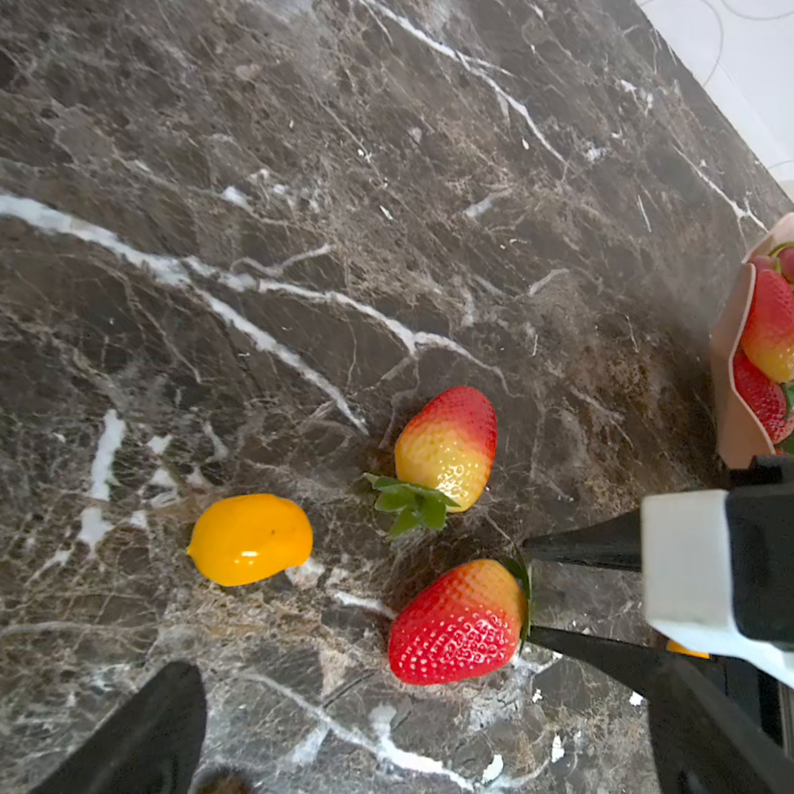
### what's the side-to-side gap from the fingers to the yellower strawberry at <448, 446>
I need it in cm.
Right 1.1 cm.

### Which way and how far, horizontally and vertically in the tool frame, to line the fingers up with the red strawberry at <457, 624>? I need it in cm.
Right 1.3 cm and down 6.6 cm.

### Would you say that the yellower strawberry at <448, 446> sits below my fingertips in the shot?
No.

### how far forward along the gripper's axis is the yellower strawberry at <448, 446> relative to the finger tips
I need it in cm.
11.0 cm.

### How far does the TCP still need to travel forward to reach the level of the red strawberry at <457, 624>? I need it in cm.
7.2 cm.

